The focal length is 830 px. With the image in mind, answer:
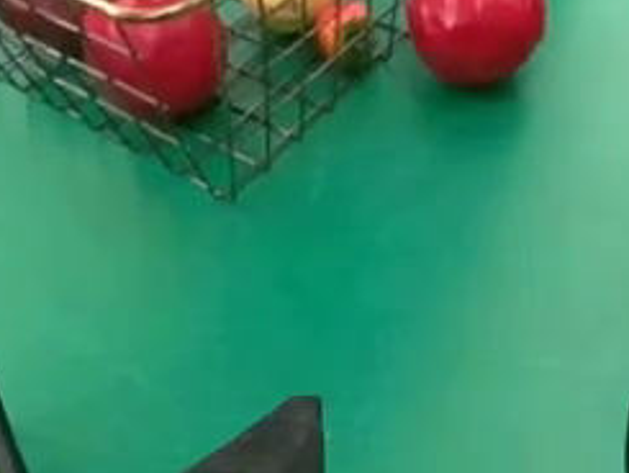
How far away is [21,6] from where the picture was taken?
1.385ft

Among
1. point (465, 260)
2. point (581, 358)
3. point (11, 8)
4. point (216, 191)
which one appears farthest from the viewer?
point (11, 8)

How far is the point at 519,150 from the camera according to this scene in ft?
1.343

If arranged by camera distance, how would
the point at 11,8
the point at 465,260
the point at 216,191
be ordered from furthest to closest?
the point at 11,8
the point at 216,191
the point at 465,260

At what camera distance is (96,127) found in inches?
17.57

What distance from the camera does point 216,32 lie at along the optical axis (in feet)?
1.353

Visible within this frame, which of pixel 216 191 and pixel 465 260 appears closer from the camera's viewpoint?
pixel 465 260

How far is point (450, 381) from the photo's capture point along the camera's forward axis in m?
0.328

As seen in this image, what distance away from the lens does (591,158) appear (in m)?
0.401

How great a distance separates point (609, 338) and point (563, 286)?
0.031 m

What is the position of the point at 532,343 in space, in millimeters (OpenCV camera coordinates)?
(91, 44, 335)

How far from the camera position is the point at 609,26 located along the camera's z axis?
46.6 cm

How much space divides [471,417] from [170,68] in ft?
0.699

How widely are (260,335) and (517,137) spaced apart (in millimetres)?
167

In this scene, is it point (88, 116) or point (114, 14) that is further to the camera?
point (88, 116)

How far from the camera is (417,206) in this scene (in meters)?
0.392

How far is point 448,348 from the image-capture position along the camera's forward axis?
0.339 metres

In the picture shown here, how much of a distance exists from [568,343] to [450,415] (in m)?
0.060

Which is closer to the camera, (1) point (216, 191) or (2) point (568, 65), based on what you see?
(1) point (216, 191)

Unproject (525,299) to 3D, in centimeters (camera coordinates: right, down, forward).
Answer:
(9.1, 2.7, 35.0)

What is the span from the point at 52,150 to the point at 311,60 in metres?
0.144

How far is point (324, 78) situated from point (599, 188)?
16.1 cm

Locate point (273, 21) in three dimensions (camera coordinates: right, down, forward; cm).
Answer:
(-2.1, -11.6, 46.4)
